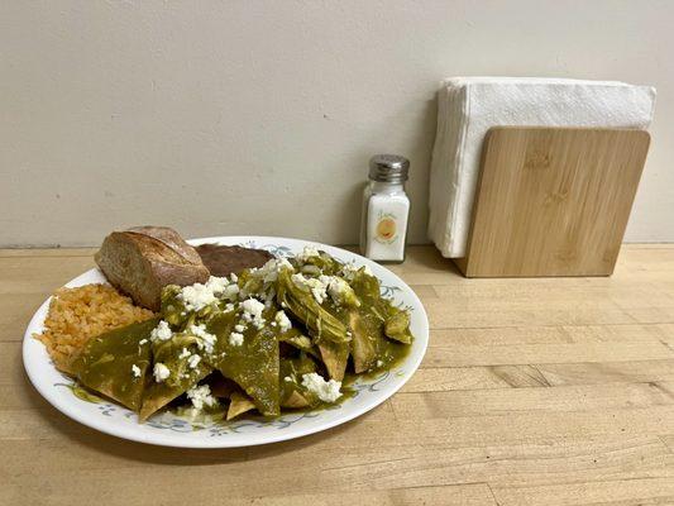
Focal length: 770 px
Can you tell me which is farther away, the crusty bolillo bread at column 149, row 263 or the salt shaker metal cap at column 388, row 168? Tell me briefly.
The salt shaker metal cap.

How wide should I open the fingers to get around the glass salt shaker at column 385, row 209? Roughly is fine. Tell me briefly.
4 cm, roughly.

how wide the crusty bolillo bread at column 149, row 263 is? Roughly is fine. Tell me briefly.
The crusty bolillo bread at column 149, row 263: about 6 cm.

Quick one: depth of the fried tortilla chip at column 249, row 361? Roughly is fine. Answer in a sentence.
It's about 50 cm away.

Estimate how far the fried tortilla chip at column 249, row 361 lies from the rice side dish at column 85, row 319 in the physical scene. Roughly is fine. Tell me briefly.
Around 14 cm.

